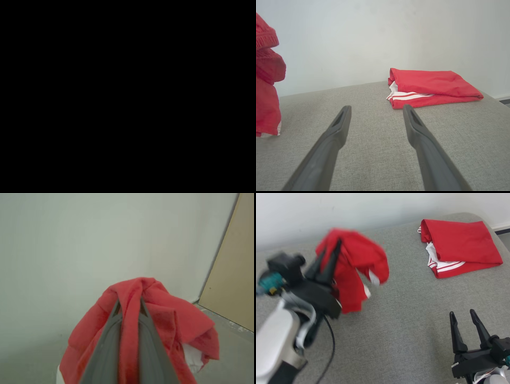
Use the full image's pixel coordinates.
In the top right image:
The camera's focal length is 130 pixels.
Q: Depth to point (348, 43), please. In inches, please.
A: Approx. 21.0in
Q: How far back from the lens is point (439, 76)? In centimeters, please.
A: Approx. 37.4cm
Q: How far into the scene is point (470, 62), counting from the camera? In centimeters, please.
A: Approx. 63.0cm
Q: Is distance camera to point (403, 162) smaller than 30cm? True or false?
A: True
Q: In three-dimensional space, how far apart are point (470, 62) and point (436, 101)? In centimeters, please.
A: Approx. 49.3cm
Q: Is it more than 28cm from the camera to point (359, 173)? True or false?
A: False
